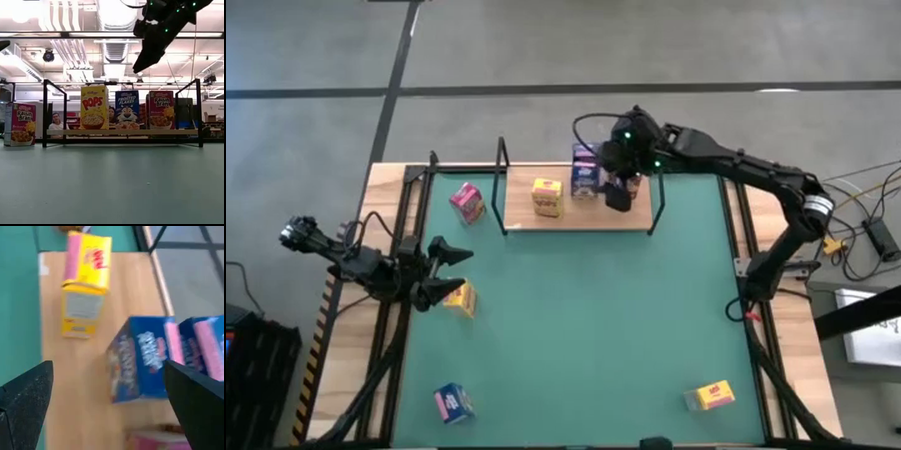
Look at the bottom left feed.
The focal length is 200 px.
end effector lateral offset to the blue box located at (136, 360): 2.7 cm to the right
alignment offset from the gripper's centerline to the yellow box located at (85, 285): 1.9 cm to the left / 3.6 cm up
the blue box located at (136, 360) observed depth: 18.2 cm
